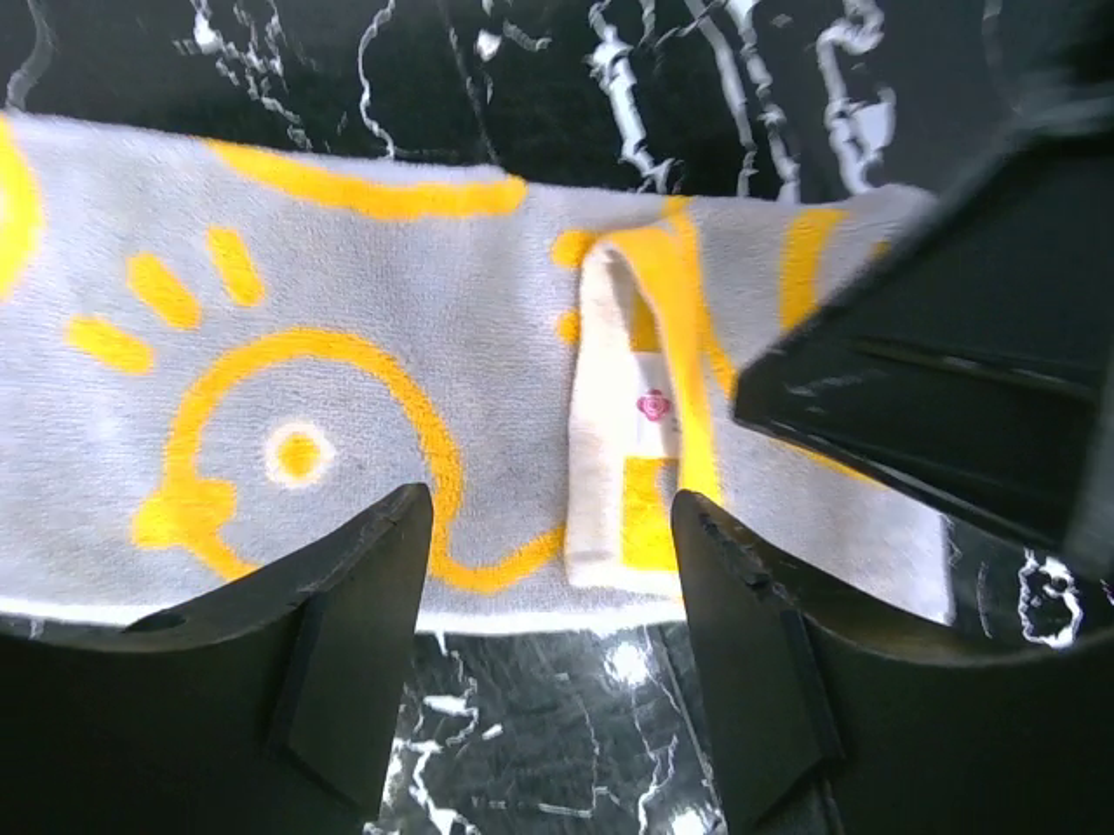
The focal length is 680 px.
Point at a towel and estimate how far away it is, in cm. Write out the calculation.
Position in the image: (256, 340)
Edge pixels: (468, 632), (479, 168)
Size in pixels = √((479 - 468)² + (632 - 168)²) = 464 px
Physical size ≈ 13.7 cm
Depth = focal length × physical size / size in pixels = 680 × 13.7 / 464 = 20.1 cm
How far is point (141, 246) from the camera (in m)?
0.18
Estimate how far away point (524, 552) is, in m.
0.20
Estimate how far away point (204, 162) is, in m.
0.18
